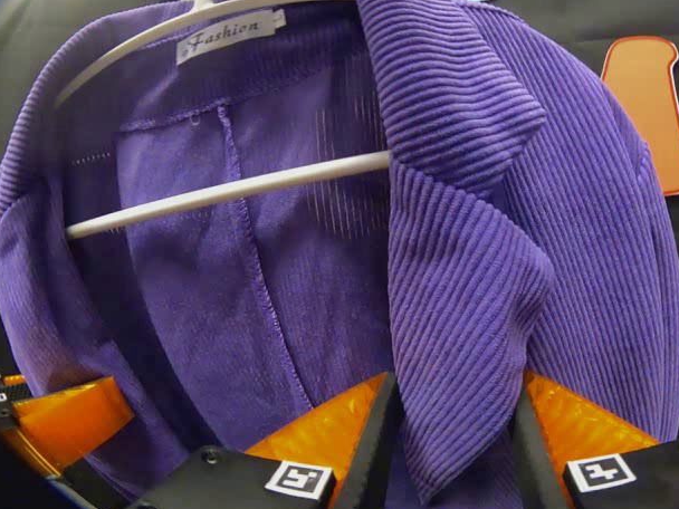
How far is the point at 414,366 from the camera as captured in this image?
0.12 metres

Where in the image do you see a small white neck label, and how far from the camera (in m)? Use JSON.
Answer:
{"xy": [231, 37], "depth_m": 0.140}

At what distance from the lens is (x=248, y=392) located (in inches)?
7.53

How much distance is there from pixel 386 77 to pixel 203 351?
0.18m

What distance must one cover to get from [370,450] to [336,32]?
187 millimetres

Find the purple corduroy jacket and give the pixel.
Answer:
[508,179]

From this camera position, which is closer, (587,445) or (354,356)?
(587,445)

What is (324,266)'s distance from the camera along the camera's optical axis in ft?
0.54

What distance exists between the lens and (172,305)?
0.19 meters

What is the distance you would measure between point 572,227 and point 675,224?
546 millimetres

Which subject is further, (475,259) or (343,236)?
(343,236)

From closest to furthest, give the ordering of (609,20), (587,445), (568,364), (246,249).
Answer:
(587,445), (568,364), (246,249), (609,20)

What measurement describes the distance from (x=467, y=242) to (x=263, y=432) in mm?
181

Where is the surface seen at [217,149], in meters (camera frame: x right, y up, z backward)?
(-0.063, 0.055, -0.163)

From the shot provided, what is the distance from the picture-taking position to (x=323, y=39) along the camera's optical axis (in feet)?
0.47

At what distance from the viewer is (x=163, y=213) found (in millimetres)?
157

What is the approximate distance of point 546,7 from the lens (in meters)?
0.40

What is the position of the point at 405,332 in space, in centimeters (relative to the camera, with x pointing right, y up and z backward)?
(2.2, -3.1, -12.2)

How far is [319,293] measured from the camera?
0.17 meters
